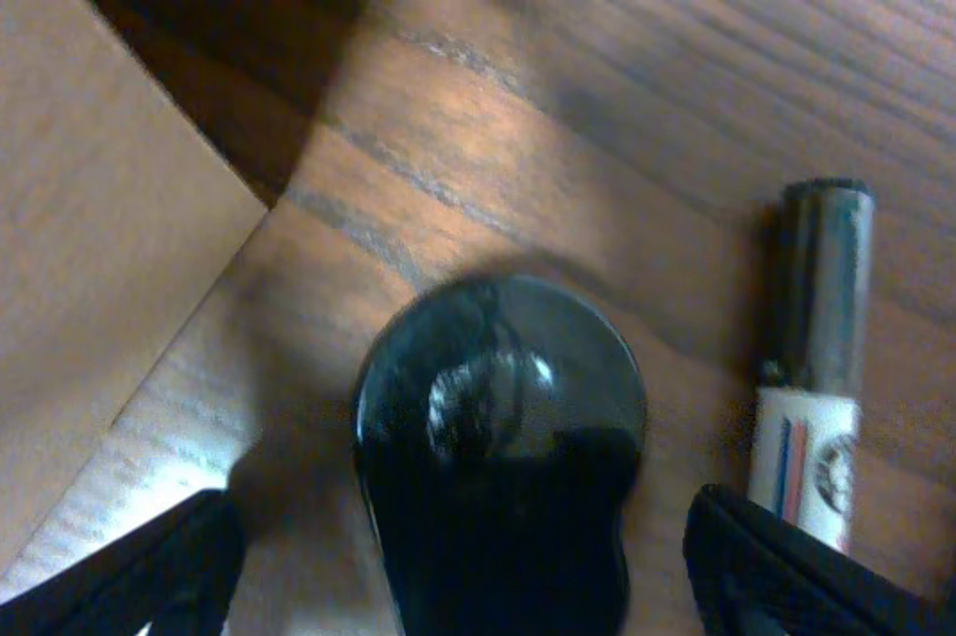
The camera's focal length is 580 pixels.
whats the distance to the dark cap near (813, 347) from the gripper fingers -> 6.9 cm
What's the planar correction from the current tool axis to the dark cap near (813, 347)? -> right: 6.2 cm; up: 2.5 cm
